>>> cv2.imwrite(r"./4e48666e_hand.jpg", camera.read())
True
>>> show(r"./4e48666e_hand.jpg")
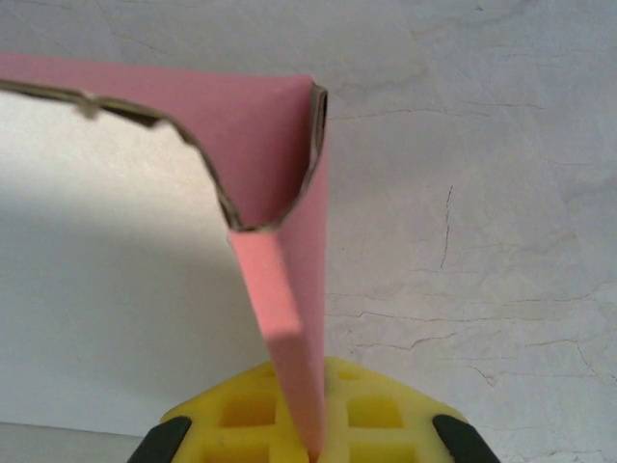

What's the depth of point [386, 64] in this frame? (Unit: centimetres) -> 20.7 cm
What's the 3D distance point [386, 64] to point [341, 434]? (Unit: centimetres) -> 19.7 cm
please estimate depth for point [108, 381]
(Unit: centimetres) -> 16.6 cm
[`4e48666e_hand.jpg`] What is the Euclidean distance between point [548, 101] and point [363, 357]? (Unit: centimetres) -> 19.4 cm
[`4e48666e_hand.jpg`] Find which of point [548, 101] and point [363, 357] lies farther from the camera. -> point [548, 101]
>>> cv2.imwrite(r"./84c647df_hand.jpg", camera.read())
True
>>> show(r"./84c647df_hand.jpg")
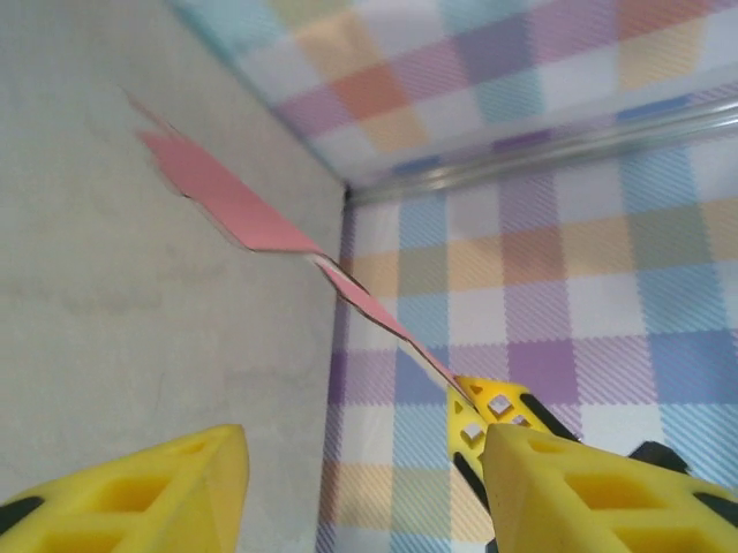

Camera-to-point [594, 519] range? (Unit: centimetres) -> 5.8 cm
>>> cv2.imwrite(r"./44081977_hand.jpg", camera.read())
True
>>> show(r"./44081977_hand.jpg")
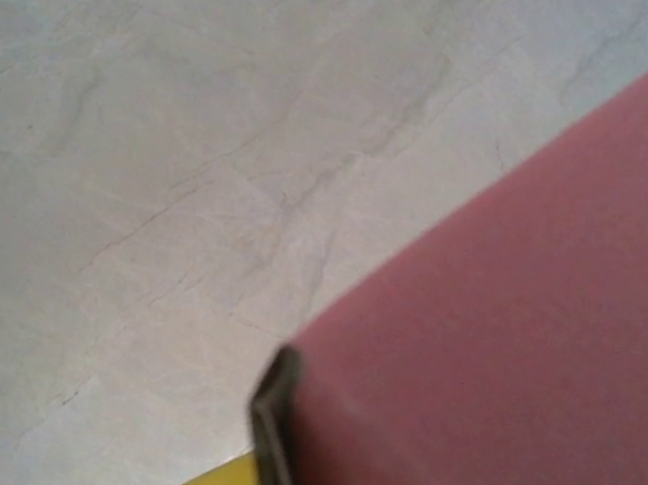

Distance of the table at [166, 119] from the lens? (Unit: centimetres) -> 26.6 cm
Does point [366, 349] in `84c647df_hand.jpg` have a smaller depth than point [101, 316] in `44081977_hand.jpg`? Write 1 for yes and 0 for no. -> 0
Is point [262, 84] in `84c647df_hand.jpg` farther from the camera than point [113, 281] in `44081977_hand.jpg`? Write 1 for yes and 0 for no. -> 1
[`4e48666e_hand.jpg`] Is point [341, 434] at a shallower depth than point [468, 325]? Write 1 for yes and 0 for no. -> 1
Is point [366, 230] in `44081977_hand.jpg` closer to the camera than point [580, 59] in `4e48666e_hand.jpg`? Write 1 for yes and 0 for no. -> 0
